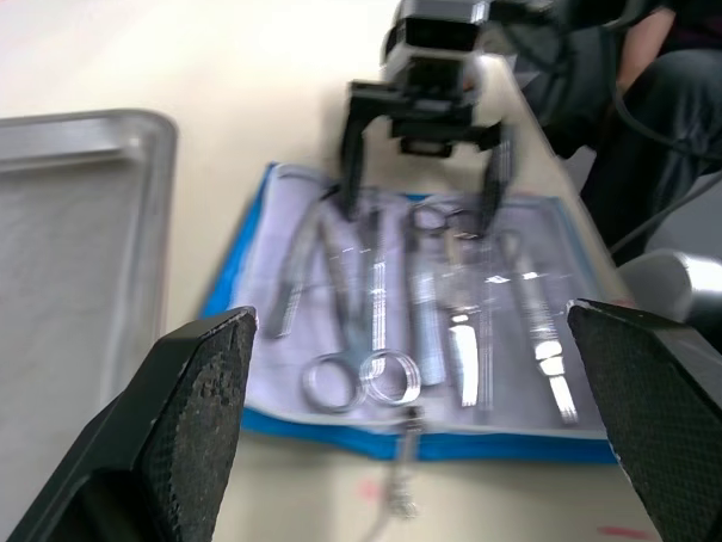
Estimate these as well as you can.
| depth at pixel <178, 432> | 0.06 meters. |
| depth at pixel <362, 381> | 0.19 meters. |
| depth at pixel <102, 217> | 0.28 meters. |
| depth at pixel <26, 201> | 0.29 meters. |
| depth at pixel <229, 401> | 0.09 meters. |
| depth at pixel <276, 336> | 0.21 meters. |
